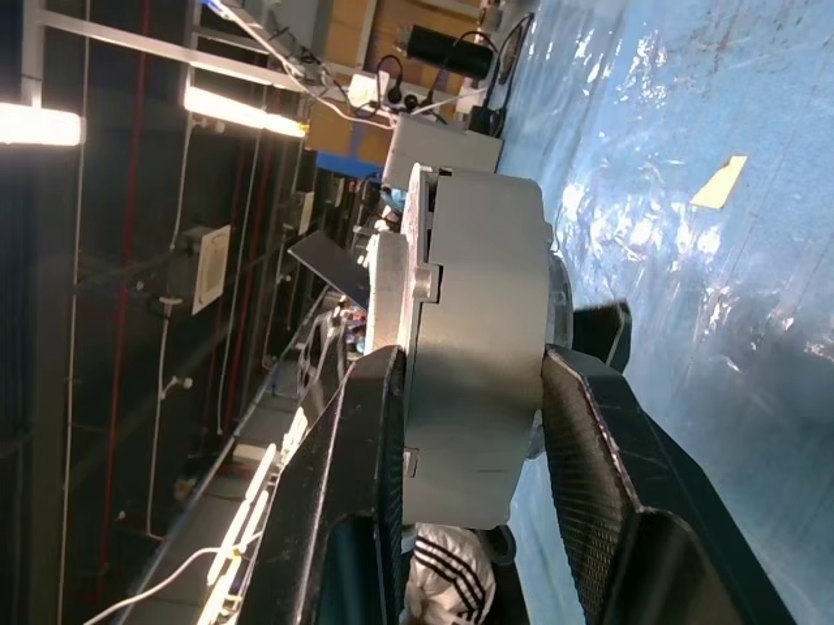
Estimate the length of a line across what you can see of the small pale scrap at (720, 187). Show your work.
Physical span: about 2.4 cm
Opposite edges: (703, 206), (744, 163)
Span in the image = sqrt((744 - 703)^2 + (206 - 163)^2) = 59 px
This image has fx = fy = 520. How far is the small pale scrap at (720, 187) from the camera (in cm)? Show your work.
Distance from the camera = focal length * physical span / span in the image = 520 * 2.4 / 59 = 21.2 cm
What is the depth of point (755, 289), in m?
0.187
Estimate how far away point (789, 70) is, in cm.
20.0
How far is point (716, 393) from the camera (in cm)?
19.3
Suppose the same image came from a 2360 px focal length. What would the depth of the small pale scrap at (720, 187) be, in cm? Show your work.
Distance from the camera = focal length * physical span / span in the image = 2360 * 2.4 / 59 = 96.0 cm
